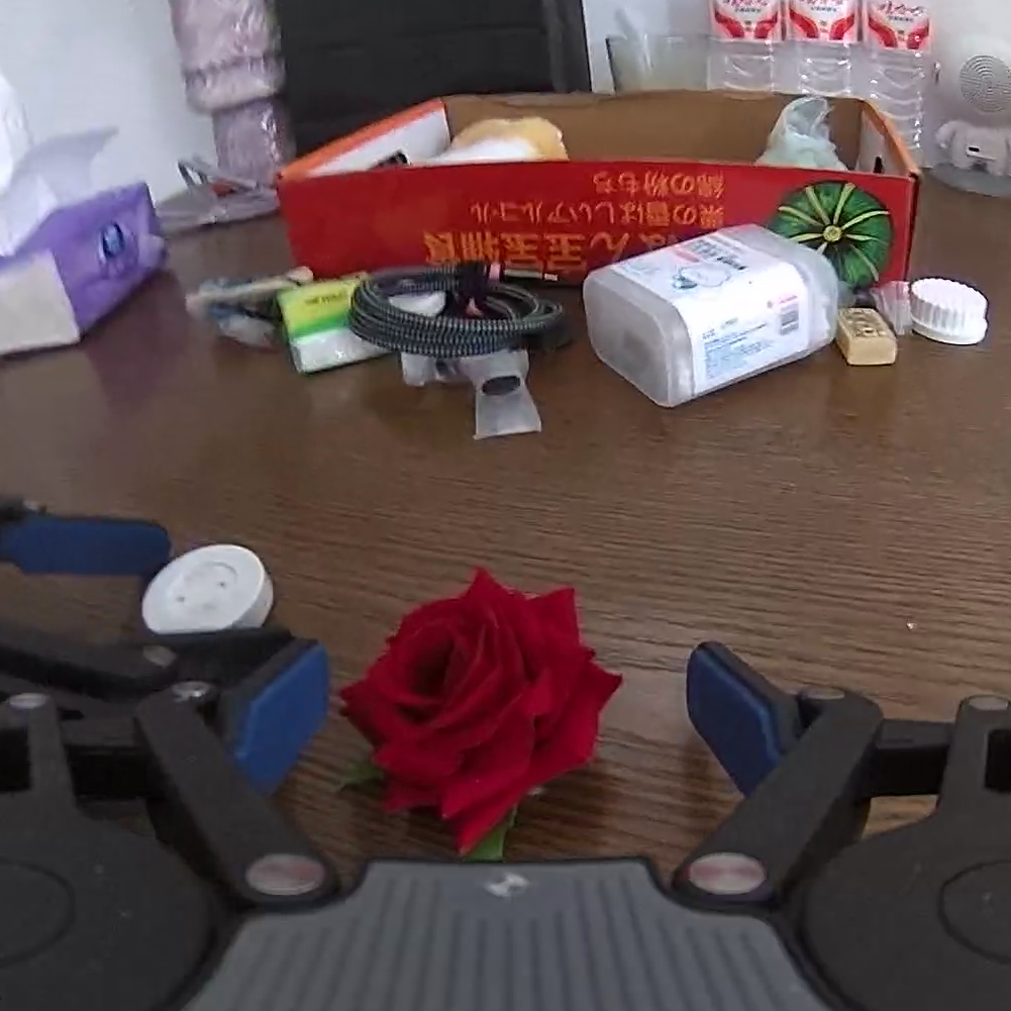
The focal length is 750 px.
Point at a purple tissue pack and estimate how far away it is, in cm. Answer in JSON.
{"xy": [38, 296], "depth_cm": 39.4}
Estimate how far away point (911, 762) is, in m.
0.076
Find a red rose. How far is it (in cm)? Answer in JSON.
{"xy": [482, 698], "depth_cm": 12.3}
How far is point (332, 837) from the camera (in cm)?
15.3
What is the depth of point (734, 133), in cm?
47.9
